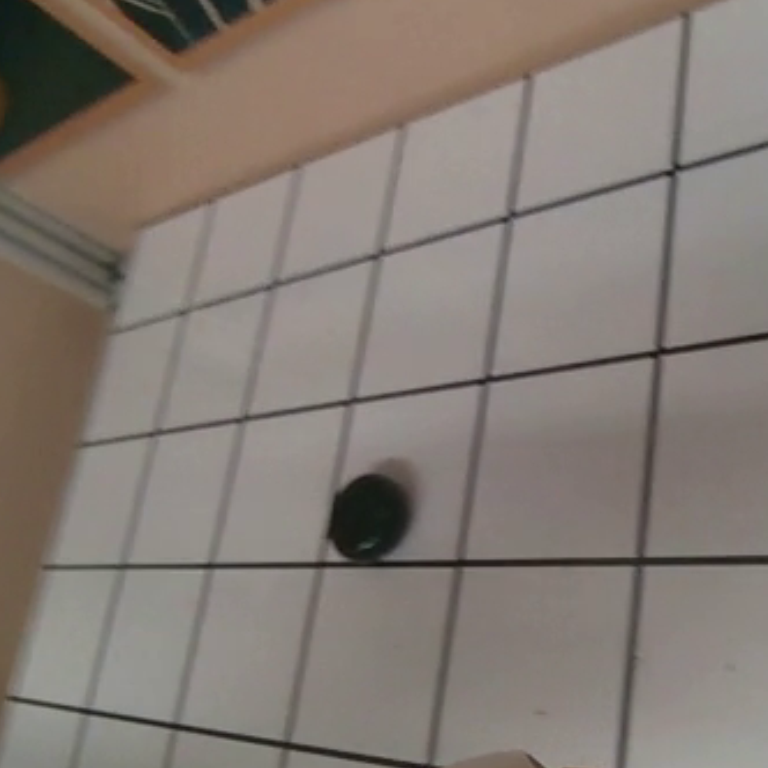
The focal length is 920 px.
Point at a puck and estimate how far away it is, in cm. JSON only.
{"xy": [366, 512], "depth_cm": 49.0}
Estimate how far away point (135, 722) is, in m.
0.58
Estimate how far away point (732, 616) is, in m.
0.37
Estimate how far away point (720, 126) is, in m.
0.45
